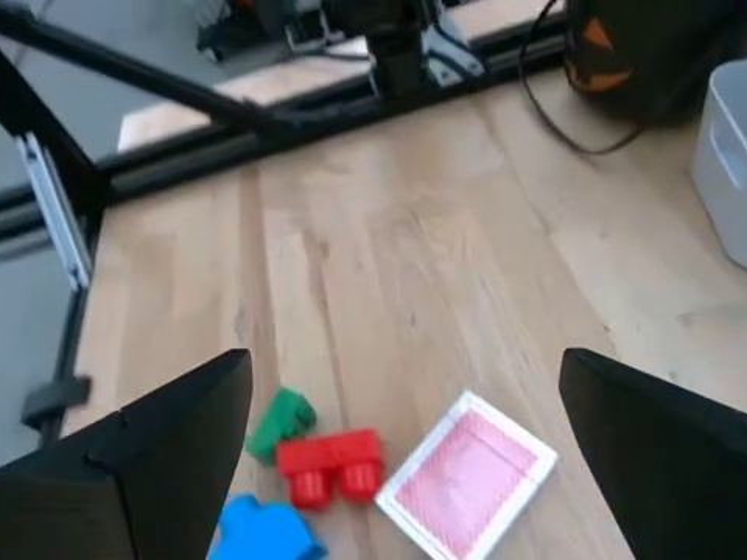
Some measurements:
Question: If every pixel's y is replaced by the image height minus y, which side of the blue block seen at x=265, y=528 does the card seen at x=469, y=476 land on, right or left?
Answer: Right.

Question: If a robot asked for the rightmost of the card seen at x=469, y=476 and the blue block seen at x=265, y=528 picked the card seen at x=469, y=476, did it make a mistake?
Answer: No.

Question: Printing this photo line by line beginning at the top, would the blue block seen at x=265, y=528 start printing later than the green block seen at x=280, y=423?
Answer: Yes.

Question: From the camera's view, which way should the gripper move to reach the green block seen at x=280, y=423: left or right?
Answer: Left.

